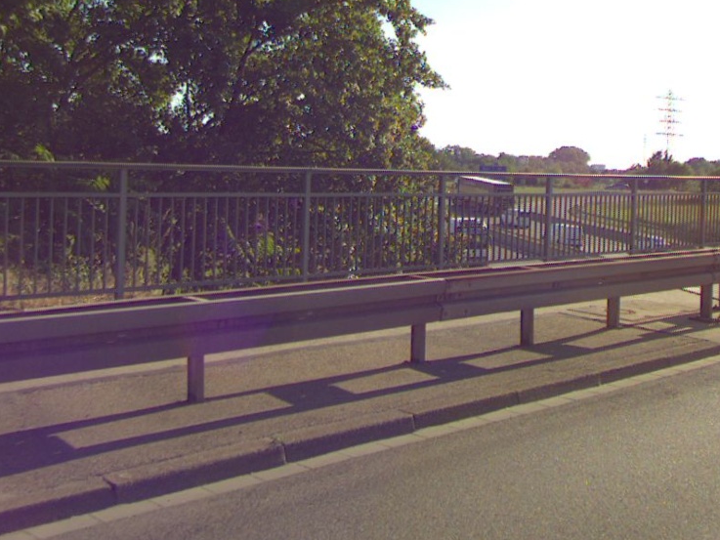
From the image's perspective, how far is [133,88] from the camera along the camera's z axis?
1620 cm

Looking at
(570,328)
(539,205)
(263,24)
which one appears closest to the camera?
(570,328)

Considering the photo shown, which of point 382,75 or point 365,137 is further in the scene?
point 382,75

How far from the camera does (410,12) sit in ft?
44.9

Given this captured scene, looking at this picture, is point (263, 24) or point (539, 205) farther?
point (263, 24)

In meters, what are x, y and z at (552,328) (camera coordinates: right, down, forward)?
(1.68, 0.48, 8.67)

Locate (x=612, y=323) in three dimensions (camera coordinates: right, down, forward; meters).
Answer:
(2.25, 0.44, 8.85)

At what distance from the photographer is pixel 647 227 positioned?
1580cm

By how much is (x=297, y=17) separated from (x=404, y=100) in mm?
2650

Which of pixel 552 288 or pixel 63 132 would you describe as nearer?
pixel 552 288

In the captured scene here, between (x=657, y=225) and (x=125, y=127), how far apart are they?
345 inches

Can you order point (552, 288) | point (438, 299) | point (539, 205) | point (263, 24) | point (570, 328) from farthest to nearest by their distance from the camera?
1. point (263, 24)
2. point (539, 205)
3. point (570, 328)
4. point (552, 288)
5. point (438, 299)

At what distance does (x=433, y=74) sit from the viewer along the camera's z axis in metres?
14.8

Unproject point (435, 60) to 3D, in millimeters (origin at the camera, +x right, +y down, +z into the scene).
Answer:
(1140, -3057, 14505)

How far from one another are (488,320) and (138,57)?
11705 mm

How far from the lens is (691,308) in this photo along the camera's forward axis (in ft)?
33.1

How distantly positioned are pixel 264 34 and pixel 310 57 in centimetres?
142

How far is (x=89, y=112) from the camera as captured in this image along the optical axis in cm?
1395

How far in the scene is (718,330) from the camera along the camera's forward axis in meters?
8.84

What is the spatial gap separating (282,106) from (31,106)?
4.22m

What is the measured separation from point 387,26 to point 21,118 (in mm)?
6922

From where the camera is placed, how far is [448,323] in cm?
857

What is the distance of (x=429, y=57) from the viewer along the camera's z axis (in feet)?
47.5
